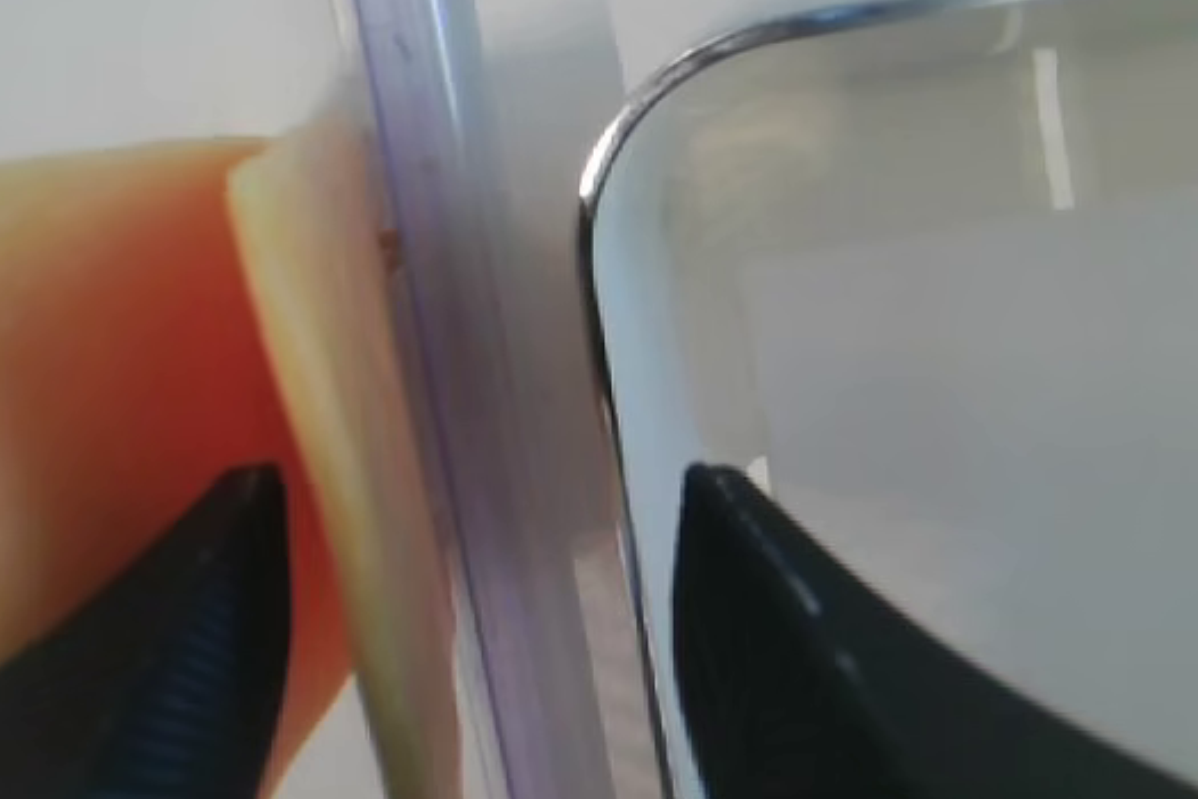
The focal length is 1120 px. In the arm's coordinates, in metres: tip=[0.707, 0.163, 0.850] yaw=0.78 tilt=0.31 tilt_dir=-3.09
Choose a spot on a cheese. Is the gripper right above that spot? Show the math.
Cheese: at (85, 507)
Spot straight below the gripper: (481, 509)
Gap right in the image ≈ -0.035 m
Gap up in the image ≈ 0.005 m
Image right, in the arm's axes = (cos(yaw), sin(yaw)) = (cos(0.78), sin(0.78)) = (0.711, 0.703)
Image up, in the arm's axes = (-sin(yaw), cos(yaw)) = (-0.703, 0.711)
Move = gap right × image right + gap up × image up = -0.035 × (0.711, 0.703) + 0.005 × (-0.703, 0.711) = (-0.028, -0.021) m
Goal = tip + move = (0.707, 0.163) + (-0.028, -0.021) = (0.679, 0.142) m
Distance to move = √((-0.028)² + (-0.021)²) = 0.035 m
Lined up (within 0.02 m)? 0.035 ≥ 0.02, so no
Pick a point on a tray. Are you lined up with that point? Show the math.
Tray: at (621, 348)
Spot straight below the gripper: (481, 509)
Gap right in the image ≈ 0.009 m
Gap up in the image ≈ 0.002 m
Image right, in the arm's axes = (cos(yaw), sin(yaw)) = (cos(0.78), sin(0.78)) = (0.711, 0.703)
Image up, in the arm's axes = (-sin(yaw), cos(yaw)) = (-0.703, 0.711)
Move = gap right × image right + gap up × image up = 0.009 × (0.711, 0.703) + 0.002 × (-0.703, 0.711) = (0.005, 0.008) m
Goal = tip + move = (0.707, 0.163) + (0.005, 0.008) = (0.712, 0.171) m
Distance to move = √(0.005² + 0.008²) = 0.009 m
Lined up (within 0.02 m)? 0.009 < 0.02, so yes
